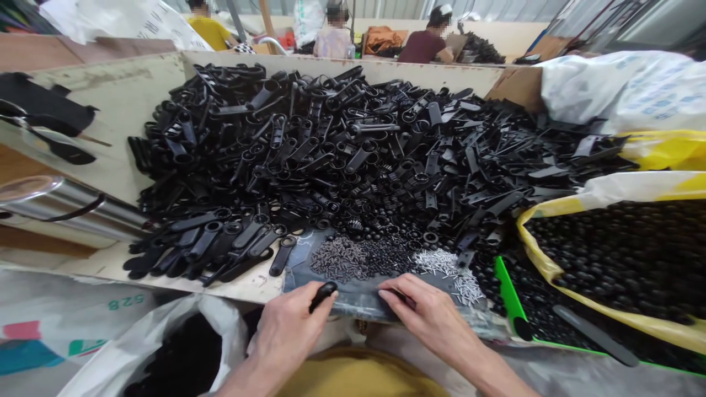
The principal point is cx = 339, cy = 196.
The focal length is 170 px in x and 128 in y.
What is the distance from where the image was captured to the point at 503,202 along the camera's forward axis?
0.314 meters

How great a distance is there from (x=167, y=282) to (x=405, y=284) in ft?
1.312

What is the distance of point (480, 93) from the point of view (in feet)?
1.349

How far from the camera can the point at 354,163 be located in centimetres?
34.7

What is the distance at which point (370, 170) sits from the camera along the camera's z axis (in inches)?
15.32

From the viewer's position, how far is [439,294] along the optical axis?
0.240 meters

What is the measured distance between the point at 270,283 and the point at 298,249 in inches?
3.33

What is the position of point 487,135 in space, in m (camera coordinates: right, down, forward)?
(0.329, -0.182, 0.388)

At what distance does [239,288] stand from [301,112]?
469 mm

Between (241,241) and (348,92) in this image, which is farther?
(348,92)

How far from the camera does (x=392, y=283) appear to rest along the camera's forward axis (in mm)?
268

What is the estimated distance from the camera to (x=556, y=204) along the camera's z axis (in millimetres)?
293

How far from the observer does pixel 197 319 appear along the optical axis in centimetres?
56.7

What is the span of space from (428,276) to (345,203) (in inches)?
9.48

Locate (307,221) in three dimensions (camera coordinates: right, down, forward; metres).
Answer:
(-0.073, 0.073, 0.391)

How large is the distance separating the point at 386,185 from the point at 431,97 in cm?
26.6

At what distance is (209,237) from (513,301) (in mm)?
528

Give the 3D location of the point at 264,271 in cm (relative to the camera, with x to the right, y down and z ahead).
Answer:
(-13.8, 18.1, 31.9)

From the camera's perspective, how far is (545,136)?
41.1cm

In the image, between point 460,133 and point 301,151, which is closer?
point 301,151

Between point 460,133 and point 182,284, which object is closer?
point 182,284
